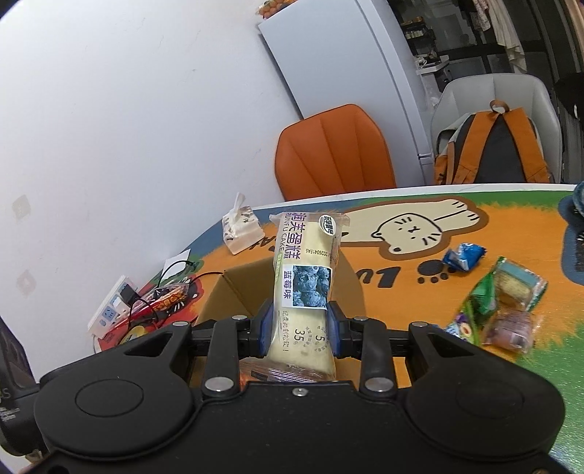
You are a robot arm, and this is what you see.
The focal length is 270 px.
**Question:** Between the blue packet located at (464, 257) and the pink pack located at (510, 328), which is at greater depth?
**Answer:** the blue packet

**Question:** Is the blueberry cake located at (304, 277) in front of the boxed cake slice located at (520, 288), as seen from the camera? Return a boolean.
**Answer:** true

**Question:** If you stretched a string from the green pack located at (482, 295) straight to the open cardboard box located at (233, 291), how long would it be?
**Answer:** 29.0 centimetres

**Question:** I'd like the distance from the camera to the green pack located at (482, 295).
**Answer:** 21.3 centimetres

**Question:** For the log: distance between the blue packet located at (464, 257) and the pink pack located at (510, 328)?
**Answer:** 11.9 centimetres

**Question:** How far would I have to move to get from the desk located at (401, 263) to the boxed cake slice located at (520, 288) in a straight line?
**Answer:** 17.7 centimetres

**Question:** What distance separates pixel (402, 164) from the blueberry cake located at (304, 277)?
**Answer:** 109.8 centimetres

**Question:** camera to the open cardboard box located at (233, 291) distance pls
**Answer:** 34.3 centimetres

